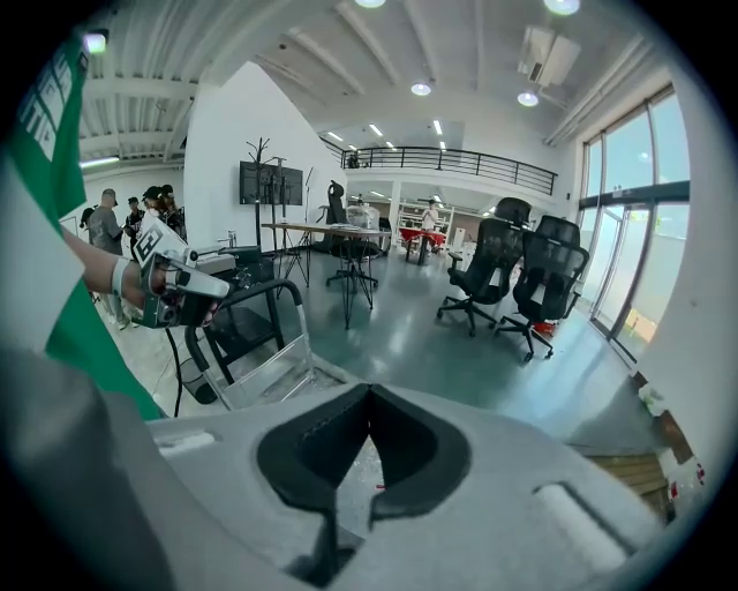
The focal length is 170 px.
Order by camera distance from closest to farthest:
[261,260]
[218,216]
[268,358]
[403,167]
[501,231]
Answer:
[261,260]
[501,231]
[268,358]
[218,216]
[403,167]

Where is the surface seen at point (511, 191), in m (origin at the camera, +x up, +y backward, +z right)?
(3.400, -3.976, 4.326)

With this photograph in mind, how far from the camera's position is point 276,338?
1.181 meters

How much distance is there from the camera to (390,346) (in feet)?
4.073

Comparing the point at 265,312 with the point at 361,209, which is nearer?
the point at 265,312

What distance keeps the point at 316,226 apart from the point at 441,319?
4.628 ft

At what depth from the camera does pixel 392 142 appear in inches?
192.94

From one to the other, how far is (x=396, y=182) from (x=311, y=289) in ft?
17.946

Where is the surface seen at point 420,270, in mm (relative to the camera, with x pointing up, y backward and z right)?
(588, -3276, 951)

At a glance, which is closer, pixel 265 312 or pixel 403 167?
pixel 265 312

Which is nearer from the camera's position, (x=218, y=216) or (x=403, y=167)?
(x=218, y=216)

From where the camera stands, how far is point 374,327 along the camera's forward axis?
1447 mm

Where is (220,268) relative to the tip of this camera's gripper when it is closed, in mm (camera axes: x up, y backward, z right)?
(218, -603, -752)

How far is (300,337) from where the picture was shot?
0.843 metres

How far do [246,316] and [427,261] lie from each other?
3927 millimetres

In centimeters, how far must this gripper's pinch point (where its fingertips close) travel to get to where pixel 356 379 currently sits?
95.8

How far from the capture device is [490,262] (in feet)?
4.066

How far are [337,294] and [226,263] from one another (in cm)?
125.3

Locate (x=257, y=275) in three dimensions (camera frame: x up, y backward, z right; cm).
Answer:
(14.8, -89.0, -65.2)

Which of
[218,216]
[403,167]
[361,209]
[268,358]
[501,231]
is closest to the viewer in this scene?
[501,231]

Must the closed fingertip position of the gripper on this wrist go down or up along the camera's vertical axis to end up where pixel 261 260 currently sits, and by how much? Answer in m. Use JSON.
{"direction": "up", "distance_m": 0.297}

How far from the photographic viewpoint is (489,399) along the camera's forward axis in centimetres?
84.9

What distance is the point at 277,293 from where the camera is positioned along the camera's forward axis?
168.0 cm

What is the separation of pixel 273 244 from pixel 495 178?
6.420m

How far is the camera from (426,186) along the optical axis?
5.366 m

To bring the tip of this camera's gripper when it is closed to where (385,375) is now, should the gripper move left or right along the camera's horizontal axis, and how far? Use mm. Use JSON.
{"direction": "right", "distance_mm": 94}

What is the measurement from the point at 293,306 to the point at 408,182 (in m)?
6.000
